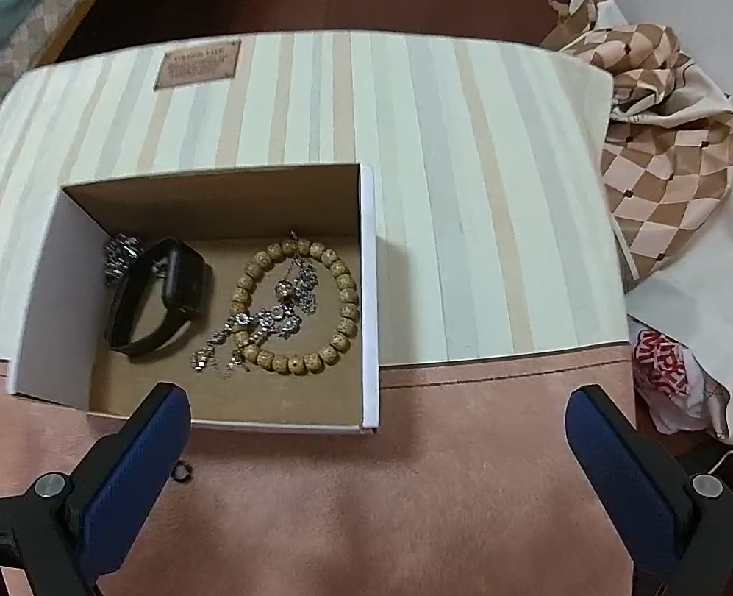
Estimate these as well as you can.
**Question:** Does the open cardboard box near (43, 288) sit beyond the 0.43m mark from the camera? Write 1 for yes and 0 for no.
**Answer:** 0

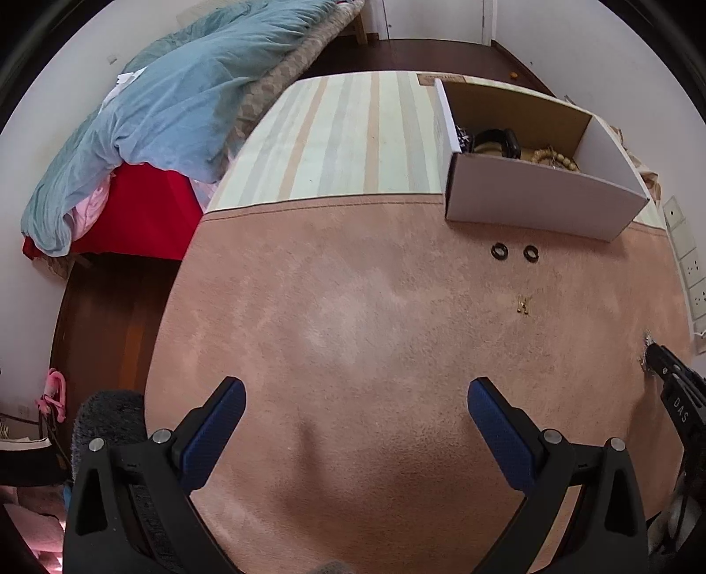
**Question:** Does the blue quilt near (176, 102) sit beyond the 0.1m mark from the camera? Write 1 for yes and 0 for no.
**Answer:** 1

